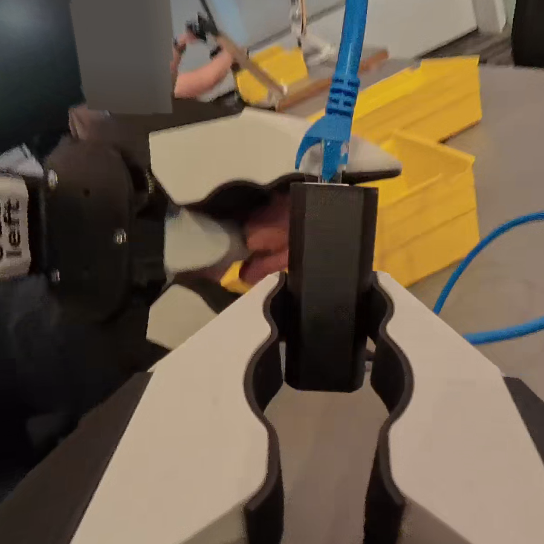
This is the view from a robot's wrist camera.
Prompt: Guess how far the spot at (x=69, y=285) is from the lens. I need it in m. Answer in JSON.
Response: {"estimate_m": 0.22}

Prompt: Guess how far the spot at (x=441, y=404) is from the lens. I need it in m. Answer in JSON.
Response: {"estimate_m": 0.08}

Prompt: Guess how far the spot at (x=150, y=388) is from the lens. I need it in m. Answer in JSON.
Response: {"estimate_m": 0.09}

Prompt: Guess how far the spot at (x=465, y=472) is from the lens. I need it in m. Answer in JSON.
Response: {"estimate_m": 0.07}

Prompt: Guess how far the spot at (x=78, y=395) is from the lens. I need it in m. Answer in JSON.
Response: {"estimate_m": 0.40}

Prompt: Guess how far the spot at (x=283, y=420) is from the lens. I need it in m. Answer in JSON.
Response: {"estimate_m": 0.42}

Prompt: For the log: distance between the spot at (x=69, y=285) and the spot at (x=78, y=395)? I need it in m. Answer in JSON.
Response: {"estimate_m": 0.22}

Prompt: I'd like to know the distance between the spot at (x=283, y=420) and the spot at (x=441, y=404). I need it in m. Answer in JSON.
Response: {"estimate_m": 0.36}

